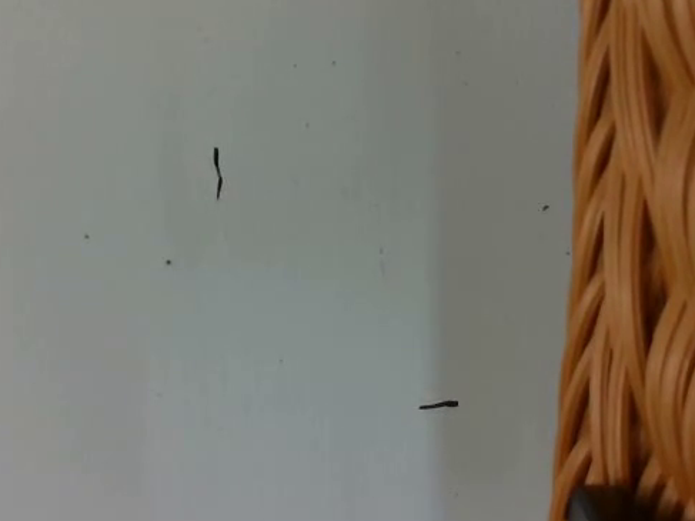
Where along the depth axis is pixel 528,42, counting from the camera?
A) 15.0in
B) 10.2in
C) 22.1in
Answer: B) 10.2in
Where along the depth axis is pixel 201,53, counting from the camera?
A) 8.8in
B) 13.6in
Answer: A) 8.8in
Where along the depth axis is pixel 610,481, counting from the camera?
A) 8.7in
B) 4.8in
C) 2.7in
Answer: B) 4.8in
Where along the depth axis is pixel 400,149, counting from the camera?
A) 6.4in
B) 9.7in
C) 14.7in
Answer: B) 9.7in
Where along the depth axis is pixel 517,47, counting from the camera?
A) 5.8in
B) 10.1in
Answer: B) 10.1in
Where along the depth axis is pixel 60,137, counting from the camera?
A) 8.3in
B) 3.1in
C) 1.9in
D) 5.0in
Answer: A) 8.3in
